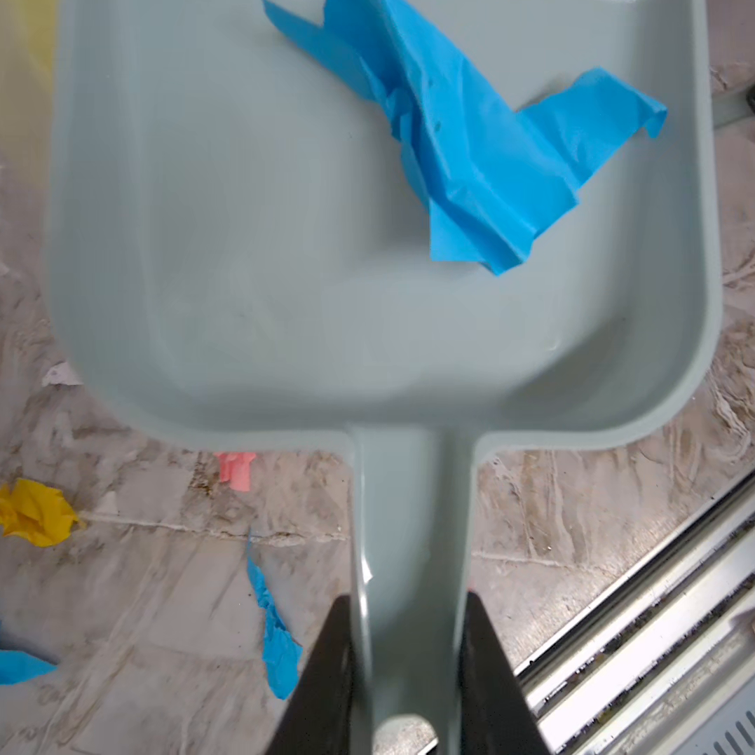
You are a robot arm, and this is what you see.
Q1. Would nudging the camera rightward bring the dustpan closer to the middle of the view?
A1. No

Q2. If this photo were flipped vertically, which side would the dustpan be on, left or right?
A2. Left

